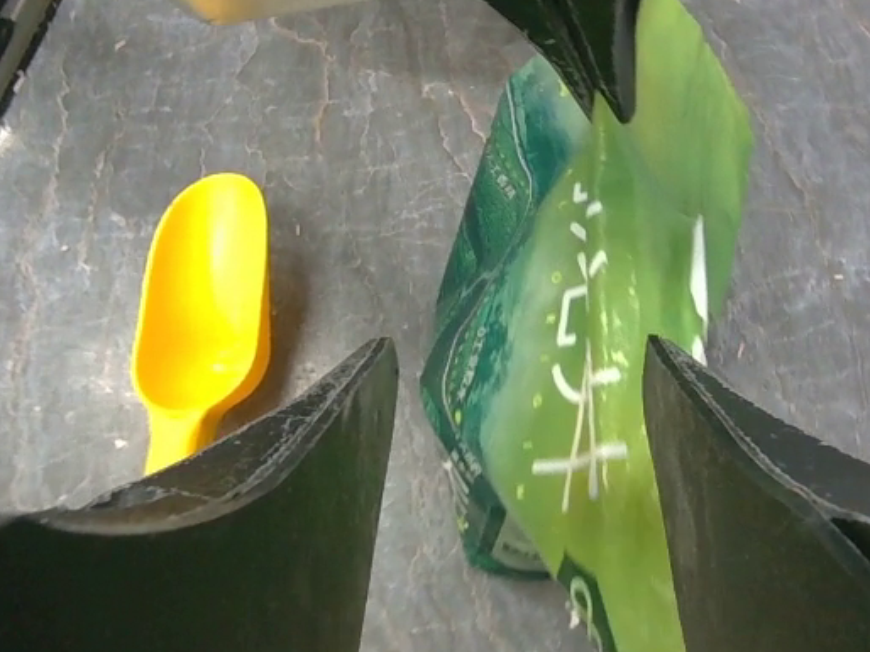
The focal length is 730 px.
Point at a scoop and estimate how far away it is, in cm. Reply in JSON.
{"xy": [205, 310], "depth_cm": 36.0}
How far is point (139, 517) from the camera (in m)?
0.066
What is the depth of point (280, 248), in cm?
40.9
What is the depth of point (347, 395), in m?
0.112
